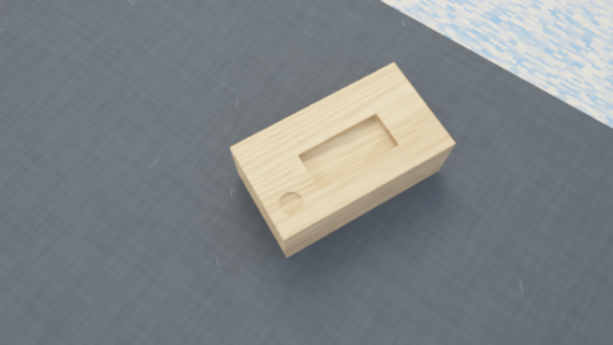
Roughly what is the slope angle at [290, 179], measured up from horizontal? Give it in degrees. about 0°
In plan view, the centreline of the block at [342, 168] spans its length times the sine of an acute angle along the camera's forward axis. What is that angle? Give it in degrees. about 30°
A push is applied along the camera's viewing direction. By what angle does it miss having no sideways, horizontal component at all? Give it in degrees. about 22°
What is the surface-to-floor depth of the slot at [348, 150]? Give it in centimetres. about 1.0 cm
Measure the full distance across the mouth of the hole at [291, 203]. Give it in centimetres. about 2.1 cm
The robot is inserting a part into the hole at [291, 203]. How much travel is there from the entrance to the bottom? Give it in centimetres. about 0.4 cm
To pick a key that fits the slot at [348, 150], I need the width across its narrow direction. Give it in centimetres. about 3.8 cm
